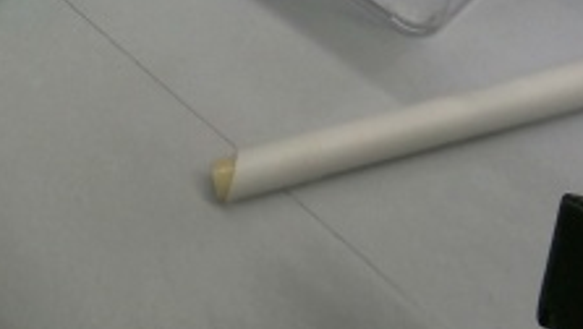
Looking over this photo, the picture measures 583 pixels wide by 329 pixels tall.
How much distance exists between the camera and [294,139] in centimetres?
15.3

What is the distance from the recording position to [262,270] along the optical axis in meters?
0.15

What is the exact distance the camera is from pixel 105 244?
0.15 m

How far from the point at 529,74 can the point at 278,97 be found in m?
0.07

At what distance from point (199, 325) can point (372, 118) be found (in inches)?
2.78

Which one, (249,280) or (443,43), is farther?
(443,43)

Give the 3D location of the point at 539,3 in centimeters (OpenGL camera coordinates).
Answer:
(7.4, 4.9, -18.7)

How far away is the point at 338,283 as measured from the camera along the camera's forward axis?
14.8cm

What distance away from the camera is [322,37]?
0.587ft

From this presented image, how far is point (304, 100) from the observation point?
170 mm

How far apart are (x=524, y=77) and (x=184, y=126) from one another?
3.70 inches

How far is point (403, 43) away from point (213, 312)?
3.86 inches

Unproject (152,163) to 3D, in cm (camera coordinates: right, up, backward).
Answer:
(-4.0, 0.0, -15.9)

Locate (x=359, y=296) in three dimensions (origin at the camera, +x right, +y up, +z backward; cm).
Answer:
(1.7, -3.3, -14.7)

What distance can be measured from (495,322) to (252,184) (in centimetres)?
6.8

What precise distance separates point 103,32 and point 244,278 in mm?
92

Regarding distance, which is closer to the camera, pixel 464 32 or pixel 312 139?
pixel 312 139

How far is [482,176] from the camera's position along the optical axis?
0.16 m

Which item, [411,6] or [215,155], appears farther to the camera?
[411,6]

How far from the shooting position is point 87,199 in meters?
0.15

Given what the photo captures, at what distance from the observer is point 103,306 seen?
14.2 cm
